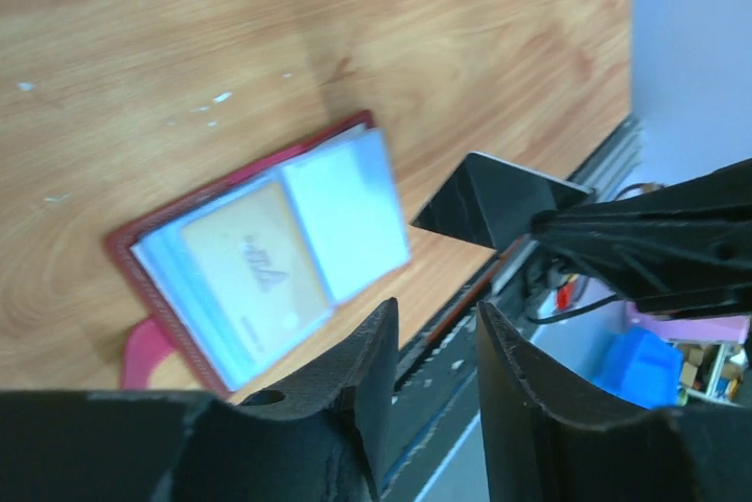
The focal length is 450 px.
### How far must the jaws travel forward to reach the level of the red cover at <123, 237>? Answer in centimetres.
4.2

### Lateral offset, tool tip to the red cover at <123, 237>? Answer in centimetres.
left: 13.1

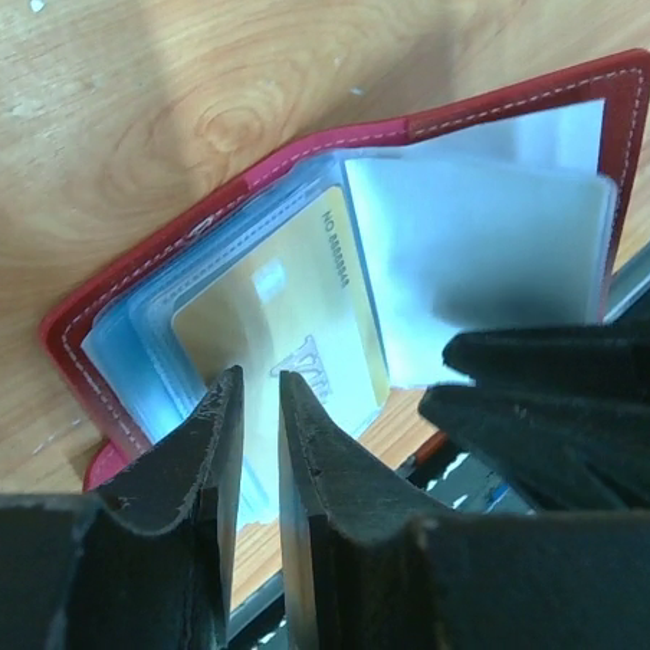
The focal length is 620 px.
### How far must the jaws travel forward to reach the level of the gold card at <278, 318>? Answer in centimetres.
1.5

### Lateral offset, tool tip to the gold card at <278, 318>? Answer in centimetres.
right: 0.4

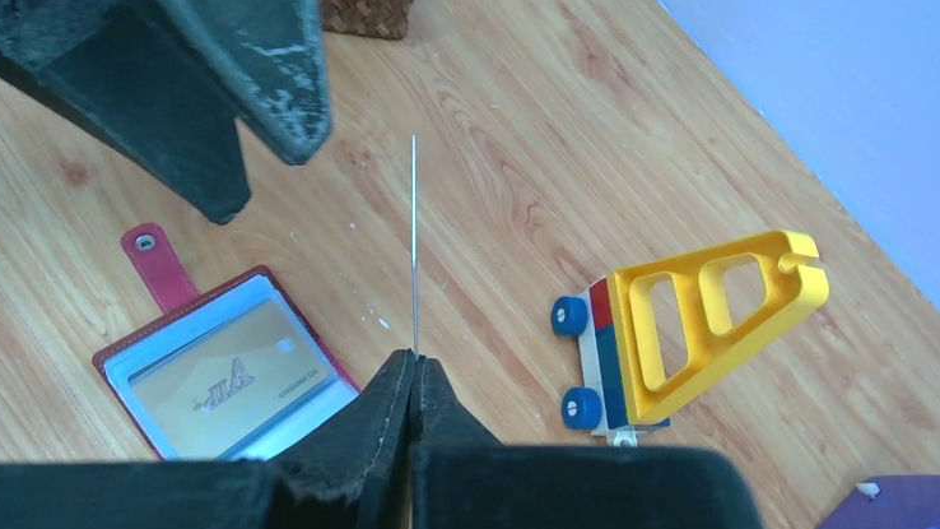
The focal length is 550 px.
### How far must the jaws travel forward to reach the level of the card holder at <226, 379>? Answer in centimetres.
7.0

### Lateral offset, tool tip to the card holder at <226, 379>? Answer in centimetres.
left: 10.5

